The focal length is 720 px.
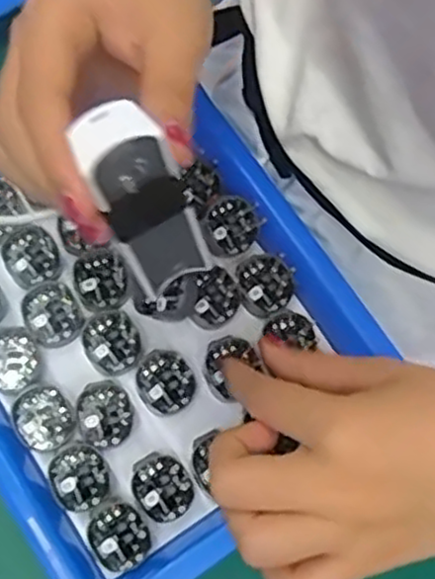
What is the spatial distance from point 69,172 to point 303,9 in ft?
0.49

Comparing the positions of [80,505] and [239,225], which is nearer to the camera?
[80,505]

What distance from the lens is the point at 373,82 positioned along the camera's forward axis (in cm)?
26.2

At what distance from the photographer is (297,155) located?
0.32m

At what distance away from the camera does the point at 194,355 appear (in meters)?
0.34

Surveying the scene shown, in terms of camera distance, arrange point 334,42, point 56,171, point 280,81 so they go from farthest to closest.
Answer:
point 280,81 → point 334,42 → point 56,171

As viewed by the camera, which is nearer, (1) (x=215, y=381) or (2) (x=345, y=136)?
(2) (x=345, y=136)

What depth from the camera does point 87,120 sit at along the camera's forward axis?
0.22m

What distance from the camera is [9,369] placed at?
31.6 cm

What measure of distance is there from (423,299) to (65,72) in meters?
0.20

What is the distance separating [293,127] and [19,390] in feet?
0.54

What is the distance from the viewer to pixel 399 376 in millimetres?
277

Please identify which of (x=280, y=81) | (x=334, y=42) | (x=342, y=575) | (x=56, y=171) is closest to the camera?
(x=56, y=171)

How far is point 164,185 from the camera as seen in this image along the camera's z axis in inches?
9.21

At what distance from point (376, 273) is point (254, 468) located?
0.414ft

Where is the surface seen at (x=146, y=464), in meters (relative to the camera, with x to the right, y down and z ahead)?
(-0.031, 0.076, 0.309)

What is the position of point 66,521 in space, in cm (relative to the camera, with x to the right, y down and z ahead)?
(-6.5, 9.9, 30.4)

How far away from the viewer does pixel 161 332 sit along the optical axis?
0.34m

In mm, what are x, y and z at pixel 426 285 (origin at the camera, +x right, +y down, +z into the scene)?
(98, -2, 341)

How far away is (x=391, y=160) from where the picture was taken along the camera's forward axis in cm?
27.9

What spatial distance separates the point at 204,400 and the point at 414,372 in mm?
99

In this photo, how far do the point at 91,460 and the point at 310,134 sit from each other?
167 millimetres

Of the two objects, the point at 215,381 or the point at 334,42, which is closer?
the point at 334,42
